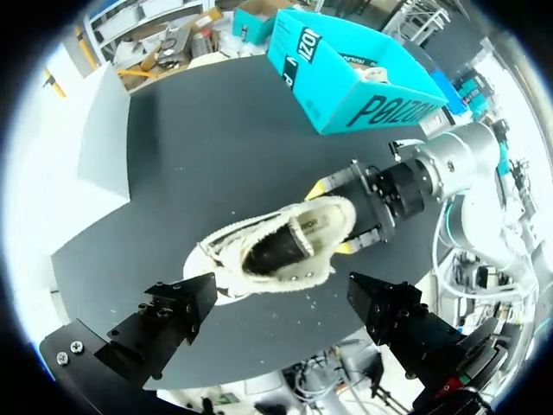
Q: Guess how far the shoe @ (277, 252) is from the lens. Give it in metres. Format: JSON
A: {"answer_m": 0.205}
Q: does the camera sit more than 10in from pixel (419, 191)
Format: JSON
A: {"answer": false}
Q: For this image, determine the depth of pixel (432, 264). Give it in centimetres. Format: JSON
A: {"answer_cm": 36.8}
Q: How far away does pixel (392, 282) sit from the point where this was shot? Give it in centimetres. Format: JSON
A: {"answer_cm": 32.3}
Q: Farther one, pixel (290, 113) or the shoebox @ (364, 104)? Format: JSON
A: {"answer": "pixel (290, 113)"}
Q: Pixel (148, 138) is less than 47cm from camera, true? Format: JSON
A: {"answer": true}
